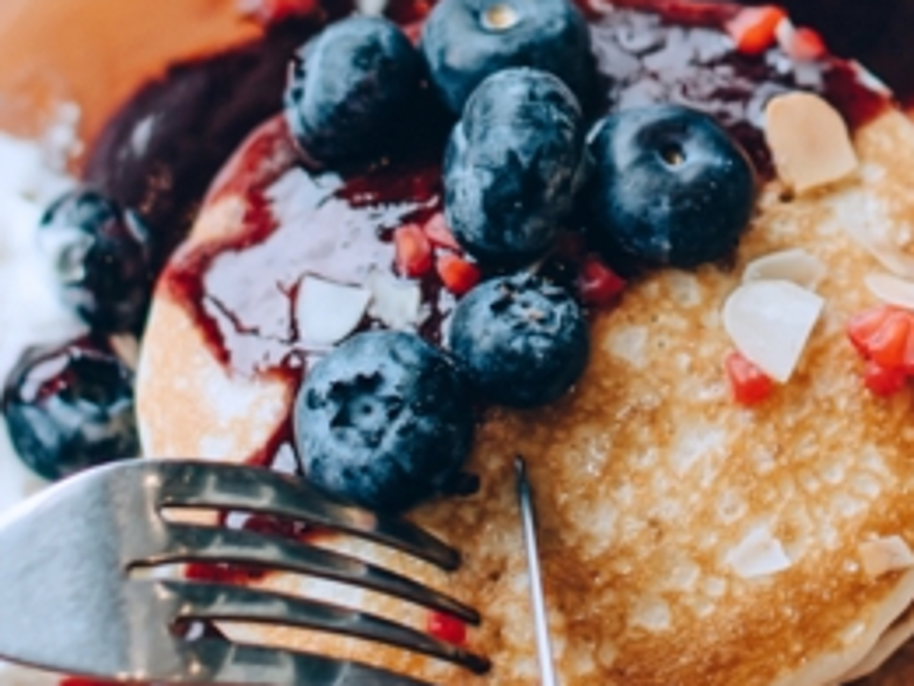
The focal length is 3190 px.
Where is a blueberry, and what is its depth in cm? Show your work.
Pixel: (383, 421)
Edge pixels: (292, 432), (474, 411)
Size in pixels = √((474 − 292)² + (432 − 411)²) = 183 px
True size ≈ 2.2 cm
Distance from the camera = focal length × true size ÷ size in pixels = 3190 × 2.2 ÷ 183 = 38.3 cm
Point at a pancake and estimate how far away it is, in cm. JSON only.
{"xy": [670, 481], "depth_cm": 39.0}
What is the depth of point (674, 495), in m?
0.390
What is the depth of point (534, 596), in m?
0.378
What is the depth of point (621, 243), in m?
0.391
